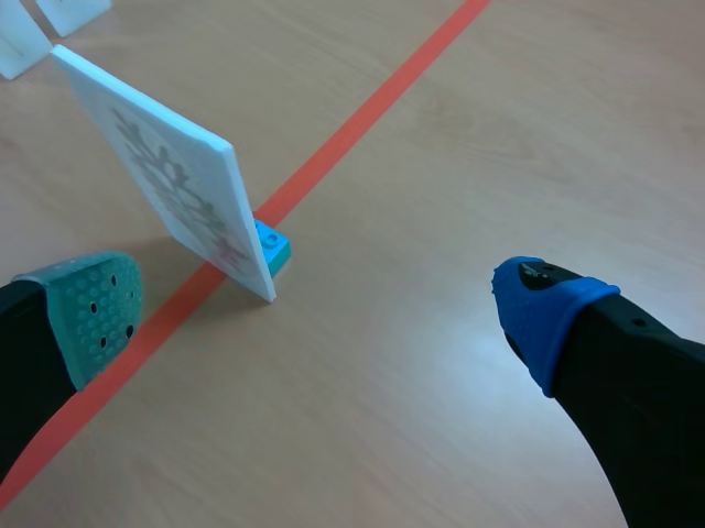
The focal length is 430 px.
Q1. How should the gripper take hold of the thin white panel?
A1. Gently, pinching its two flat faces

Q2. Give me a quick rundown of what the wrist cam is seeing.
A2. A light wood-look surface with a red stripe running diagonally across it. A thin white panel with a faint branching pattern stands tilted near the stripe, with a small bright blue piece at its base and more white pieces at the top-left edge. Two dark gripper fingers, one with a teal tip cover and one with a blue one, come in from the sides.

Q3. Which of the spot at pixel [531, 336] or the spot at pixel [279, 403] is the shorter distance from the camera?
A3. the spot at pixel [531, 336]

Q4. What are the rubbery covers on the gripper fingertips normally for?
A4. They add grip and cushioning so held objects don't slip or get scratched.

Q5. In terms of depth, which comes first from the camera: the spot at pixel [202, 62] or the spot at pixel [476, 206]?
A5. the spot at pixel [476, 206]

